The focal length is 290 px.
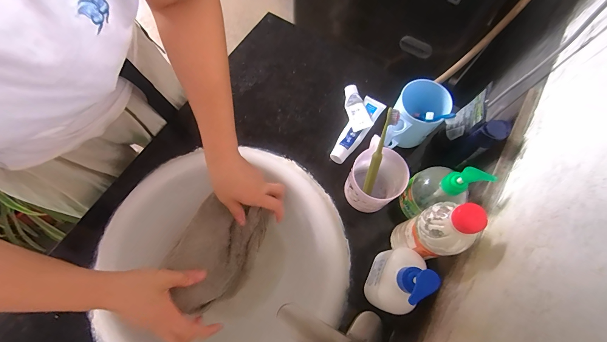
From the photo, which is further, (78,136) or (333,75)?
(333,75)

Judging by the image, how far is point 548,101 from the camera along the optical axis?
1.371 ft

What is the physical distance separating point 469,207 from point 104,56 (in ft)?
1.315

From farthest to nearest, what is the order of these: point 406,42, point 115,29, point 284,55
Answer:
point 406,42 > point 284,55 > point 115,29

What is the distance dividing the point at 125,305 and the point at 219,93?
11.69 inches

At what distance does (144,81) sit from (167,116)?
0.100 m

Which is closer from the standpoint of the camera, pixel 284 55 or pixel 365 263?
pixel 365 263

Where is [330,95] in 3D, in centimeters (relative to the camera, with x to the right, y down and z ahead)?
(5.6, -15.5, 58.8)

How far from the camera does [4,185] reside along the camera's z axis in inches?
17.93

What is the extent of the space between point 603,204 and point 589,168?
5.5cm

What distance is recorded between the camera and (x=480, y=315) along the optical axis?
288 millimetres

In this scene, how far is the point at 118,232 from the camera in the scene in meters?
0.496

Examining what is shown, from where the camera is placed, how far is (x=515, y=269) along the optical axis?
280 millimetres

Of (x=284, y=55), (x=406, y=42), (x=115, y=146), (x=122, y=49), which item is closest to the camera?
(x=122, y=49)

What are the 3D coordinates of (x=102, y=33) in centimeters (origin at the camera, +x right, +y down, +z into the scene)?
(-17.9, -12.2, 25.7)

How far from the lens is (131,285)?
1.214ft

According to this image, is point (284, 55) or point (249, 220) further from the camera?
point (284, 55)

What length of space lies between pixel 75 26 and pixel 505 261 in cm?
44.5

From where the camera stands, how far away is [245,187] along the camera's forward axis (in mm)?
433

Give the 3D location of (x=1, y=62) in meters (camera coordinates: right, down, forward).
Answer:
(-0.211, -0.076, 0.202)

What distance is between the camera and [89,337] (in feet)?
1.452

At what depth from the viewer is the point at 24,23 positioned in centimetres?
19.7

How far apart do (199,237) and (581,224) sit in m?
0.443
